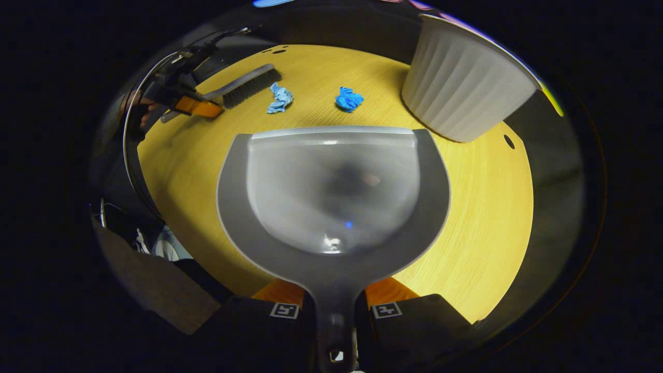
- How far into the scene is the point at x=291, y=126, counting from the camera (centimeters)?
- 24.6 cm
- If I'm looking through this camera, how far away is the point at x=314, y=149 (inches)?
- 6.8 in
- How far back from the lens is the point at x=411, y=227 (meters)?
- 0.139 m
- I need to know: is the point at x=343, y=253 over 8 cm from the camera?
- yes
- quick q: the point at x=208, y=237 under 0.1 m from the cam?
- no
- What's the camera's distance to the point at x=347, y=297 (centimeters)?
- 9.0 cm
